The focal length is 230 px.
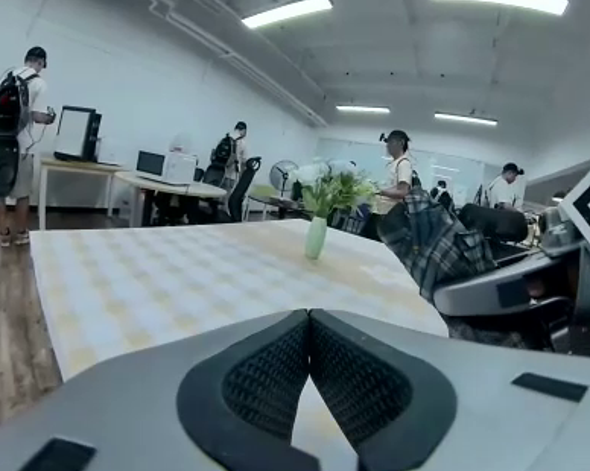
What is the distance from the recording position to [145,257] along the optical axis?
1.514ft

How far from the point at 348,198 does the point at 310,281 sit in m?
0.270

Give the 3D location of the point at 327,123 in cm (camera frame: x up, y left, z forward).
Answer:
(334.1, -96.8, 628.9)

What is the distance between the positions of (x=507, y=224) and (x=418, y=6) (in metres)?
3.660

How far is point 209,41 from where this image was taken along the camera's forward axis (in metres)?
2.858

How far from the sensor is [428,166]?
5143 mm

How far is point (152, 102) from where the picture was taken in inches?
116.95

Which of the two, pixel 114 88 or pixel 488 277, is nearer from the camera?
pixel 488 277

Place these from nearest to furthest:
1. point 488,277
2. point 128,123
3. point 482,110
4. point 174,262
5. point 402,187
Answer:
1. point 488,277
2. point 174,262
3. point 402,187
4. point 128,123
5. point 482,110

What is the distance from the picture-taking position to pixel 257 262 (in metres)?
0.607

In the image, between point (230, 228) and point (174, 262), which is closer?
point (174, 262)

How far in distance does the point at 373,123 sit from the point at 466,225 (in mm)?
5704

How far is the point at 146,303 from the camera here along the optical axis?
12.91 inches

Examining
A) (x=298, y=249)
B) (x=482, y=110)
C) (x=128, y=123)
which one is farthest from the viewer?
(x=482, y=110)

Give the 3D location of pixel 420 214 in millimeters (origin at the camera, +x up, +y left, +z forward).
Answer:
(17, -120, 201)

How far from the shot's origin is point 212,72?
3.565 m

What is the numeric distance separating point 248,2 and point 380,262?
4501mm

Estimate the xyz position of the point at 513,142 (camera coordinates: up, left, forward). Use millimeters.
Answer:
(2148, -5428, 4003)

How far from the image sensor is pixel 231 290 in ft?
1.437

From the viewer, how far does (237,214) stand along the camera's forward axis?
8.772 ft

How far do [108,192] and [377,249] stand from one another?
382.2 centimetres

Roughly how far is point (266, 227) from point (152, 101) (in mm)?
3556

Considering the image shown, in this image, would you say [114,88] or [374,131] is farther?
[374,131]
